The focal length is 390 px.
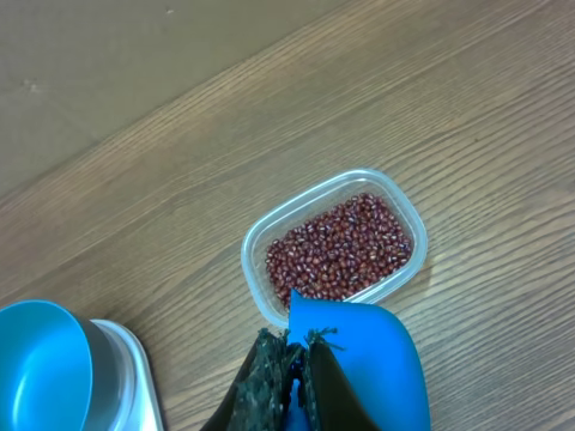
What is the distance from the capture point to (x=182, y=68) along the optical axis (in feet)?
1.765

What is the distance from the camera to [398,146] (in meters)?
0.441

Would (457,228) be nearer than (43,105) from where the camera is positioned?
Yes

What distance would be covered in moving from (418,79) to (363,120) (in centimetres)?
8.5

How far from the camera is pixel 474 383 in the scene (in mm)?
336

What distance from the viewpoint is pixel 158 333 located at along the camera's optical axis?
0.440 meters

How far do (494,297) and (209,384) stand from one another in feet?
0.968

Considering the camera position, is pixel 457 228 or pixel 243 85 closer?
pixel 457 228

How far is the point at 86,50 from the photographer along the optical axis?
47.2cm

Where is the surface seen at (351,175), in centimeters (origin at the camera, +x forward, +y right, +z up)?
(36.4, 6.1, 3.8)

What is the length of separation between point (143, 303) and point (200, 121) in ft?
0.823

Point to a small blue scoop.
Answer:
(364, 358)

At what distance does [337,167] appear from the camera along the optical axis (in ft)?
1.489

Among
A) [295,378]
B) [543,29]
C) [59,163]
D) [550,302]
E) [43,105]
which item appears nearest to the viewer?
[295,378]

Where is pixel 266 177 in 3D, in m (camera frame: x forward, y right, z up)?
(0.476, -0.025, 0.046)

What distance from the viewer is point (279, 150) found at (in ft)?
1.592

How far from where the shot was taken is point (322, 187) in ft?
1.204

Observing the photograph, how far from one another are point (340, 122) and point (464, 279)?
0.759ft
